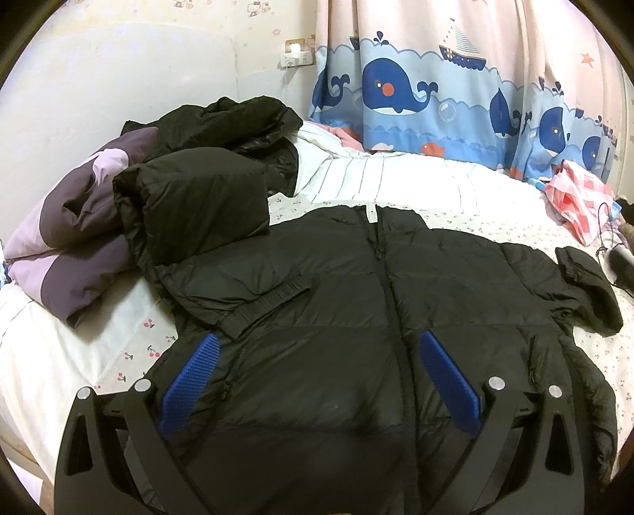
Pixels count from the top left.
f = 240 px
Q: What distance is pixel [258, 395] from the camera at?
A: 6.2 inches.
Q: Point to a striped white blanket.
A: [396, 182]
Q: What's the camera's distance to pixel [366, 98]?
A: 28.0 inches.
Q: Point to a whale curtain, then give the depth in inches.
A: [436, 99], 26.5 inches
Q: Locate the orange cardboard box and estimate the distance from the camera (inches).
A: I can't spot any orange cardboard box.
